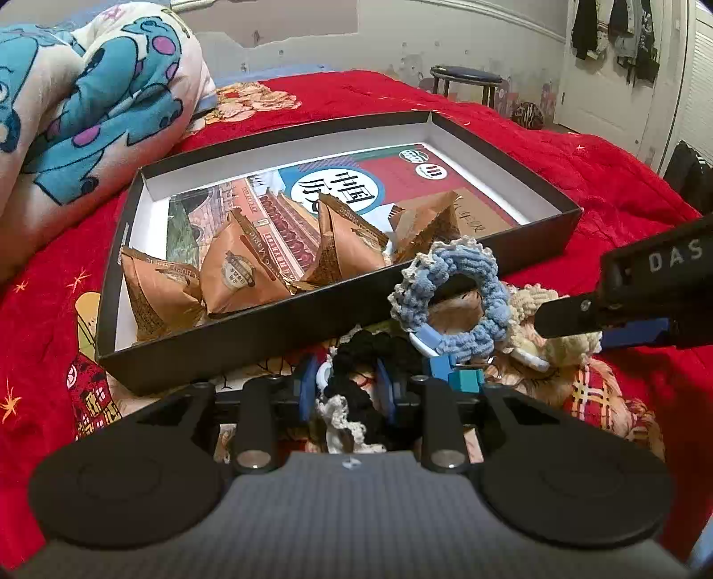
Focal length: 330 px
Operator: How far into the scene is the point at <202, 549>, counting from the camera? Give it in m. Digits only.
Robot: 0.033
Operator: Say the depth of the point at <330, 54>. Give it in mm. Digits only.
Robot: 1081
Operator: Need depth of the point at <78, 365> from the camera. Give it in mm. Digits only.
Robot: 149
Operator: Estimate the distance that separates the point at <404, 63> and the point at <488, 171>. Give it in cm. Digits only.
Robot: 133.4
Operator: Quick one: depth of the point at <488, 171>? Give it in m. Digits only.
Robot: 0.288
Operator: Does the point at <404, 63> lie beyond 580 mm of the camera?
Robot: yes
